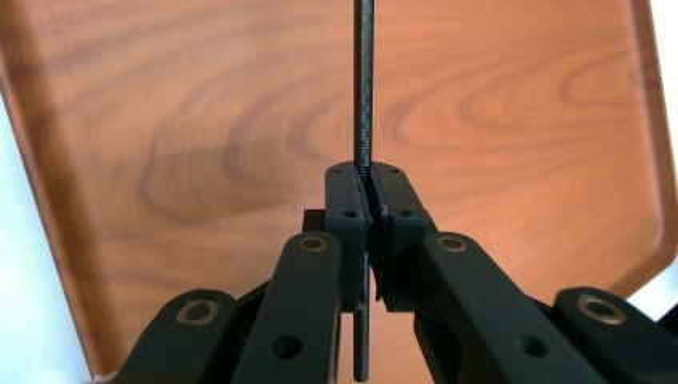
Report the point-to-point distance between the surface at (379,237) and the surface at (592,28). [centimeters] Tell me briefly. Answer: Close to 25.7 centimetres.
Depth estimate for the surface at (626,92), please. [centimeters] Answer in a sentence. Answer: Its depth is about 25.7 centimetres.
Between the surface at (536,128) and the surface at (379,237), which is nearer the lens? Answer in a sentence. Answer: The surface at (379,237) sits closer.
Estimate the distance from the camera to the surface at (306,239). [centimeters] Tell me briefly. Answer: Looks like 7.4 centimetres.
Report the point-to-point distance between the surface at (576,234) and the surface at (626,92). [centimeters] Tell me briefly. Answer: Looks like 12.3 centimetres.
